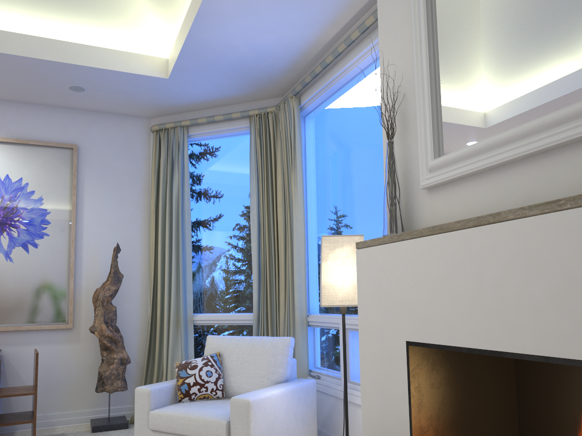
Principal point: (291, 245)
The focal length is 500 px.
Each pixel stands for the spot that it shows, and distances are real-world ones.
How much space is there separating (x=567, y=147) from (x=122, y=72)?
3048mm

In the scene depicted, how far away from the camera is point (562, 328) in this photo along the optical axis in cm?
111

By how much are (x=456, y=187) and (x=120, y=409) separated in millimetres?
3395

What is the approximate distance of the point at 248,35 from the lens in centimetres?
301

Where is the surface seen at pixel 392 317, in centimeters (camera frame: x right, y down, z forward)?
(34, 24, 169)

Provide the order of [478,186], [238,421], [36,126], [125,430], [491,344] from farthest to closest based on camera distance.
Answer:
[36,126] > [125,430] > [238,421] > [478,186] > [491,344]

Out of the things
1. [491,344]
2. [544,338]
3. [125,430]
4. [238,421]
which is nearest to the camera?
[544,338]

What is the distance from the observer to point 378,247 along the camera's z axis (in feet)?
5.85

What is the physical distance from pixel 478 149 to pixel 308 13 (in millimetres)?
1746

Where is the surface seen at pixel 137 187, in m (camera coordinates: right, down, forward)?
(-1.29, -0.49, 4.23)

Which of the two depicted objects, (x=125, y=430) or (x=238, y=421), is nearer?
(x=238, y=421)

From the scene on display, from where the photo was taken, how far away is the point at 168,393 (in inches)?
112

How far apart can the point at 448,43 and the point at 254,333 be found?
2.63m

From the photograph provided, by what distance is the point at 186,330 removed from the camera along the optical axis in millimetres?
3962

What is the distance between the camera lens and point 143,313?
13.6ft

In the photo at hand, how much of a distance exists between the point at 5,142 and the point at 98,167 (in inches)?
26.8

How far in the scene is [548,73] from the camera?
1.26 m

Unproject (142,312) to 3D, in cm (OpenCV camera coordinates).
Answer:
(-122, 56, 414)

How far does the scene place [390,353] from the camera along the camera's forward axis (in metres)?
1.70

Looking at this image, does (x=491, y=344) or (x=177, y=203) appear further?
(x=177, y=203)

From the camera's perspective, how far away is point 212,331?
3.96 m

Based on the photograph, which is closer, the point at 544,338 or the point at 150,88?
the point at 544,338

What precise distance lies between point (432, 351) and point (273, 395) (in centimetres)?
115
